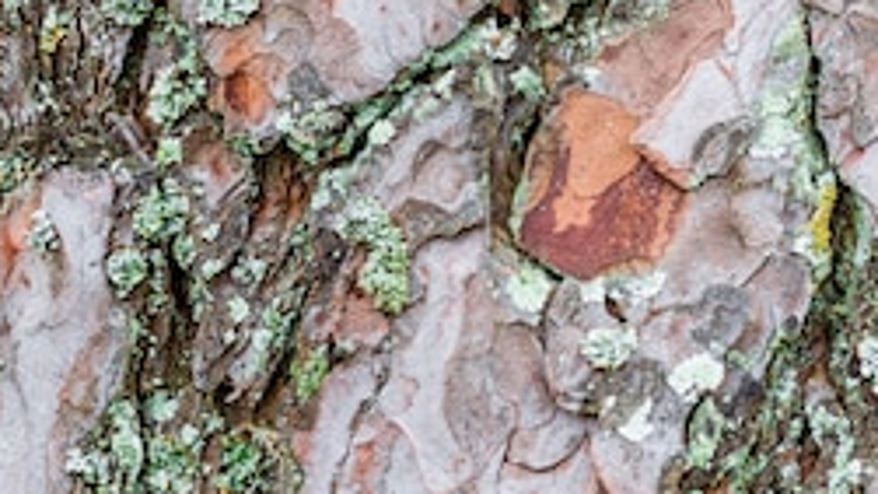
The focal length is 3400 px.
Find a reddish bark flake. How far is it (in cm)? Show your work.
Position in the image: (596, 190)
Endpoints: (571, 92), (613, 268)
Size in the image = sqrt((613 - 571)^2 + (268 - 92)^2) = 181 px
Actual size ≈ 3.3 cm
Distance from the camera = focal length * actual size / size in the image = 3400 * 3.3 / 181 = 62.0 cm
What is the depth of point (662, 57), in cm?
62.6
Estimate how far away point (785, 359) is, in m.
0.619
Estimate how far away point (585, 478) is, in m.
0.617
